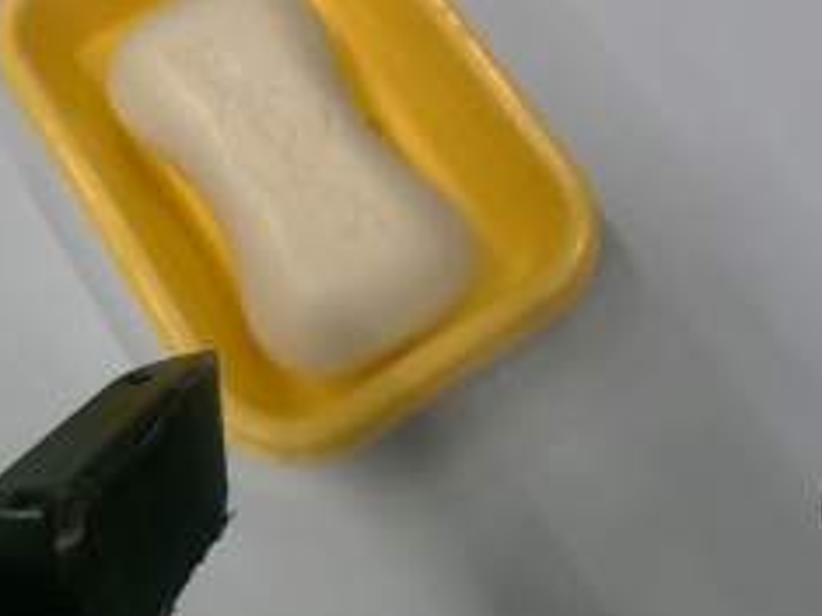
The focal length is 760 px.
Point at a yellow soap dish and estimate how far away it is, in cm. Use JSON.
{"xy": [438, 99], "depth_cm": 18.3}
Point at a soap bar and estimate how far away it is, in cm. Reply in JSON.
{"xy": [344, 232], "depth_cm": 15.1}
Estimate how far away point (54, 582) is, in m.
0.063
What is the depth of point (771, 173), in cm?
20.5
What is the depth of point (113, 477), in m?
0.070
